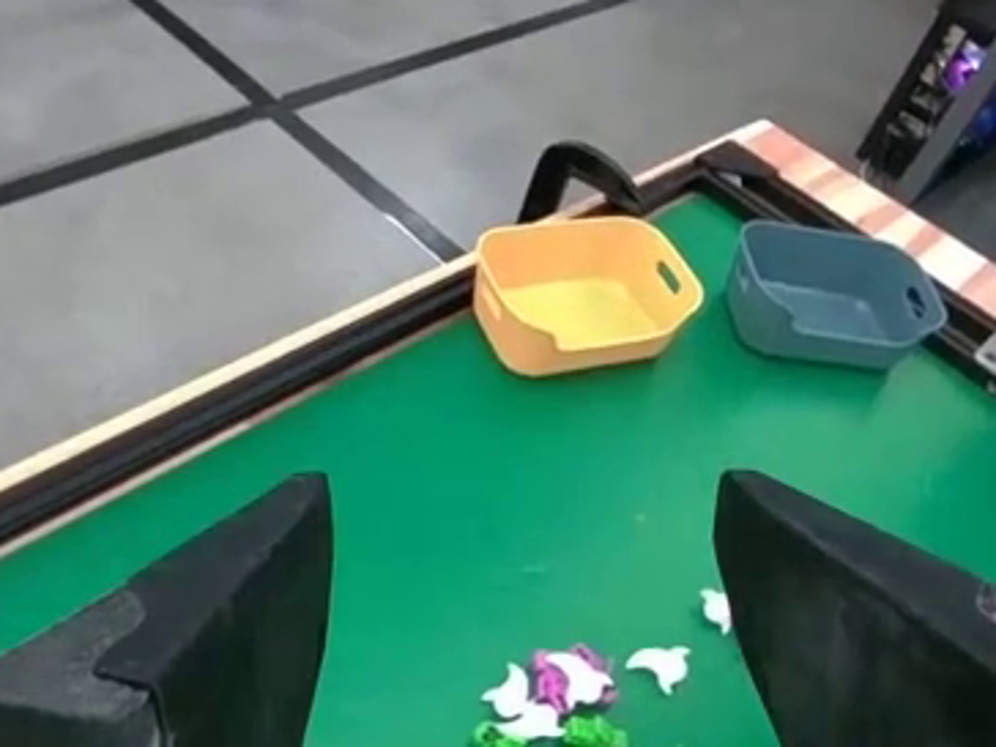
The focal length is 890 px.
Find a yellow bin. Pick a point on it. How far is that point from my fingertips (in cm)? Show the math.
Where the fingertips would meet: at (525, 517), depth ≈ 11.0 cm
Yellow bin: at (589, 294), depth ≈ 69.8 cm
Forward = object depth - fingertip depth = 69.8 - 11.0 = 58.8 cm
Right of the fingertips ≈ 10.5 cm
Down from the fingertips ≈ -7.2 cm
Straight-line distance = sqrt(forward^2 + right^2 + down^2) = sqrt(58.8^2 + 10.5^2 + (-7.2)^2) = 60.2 cm
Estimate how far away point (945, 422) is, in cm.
68.4
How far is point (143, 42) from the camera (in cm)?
260.2
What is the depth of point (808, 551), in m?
0.08
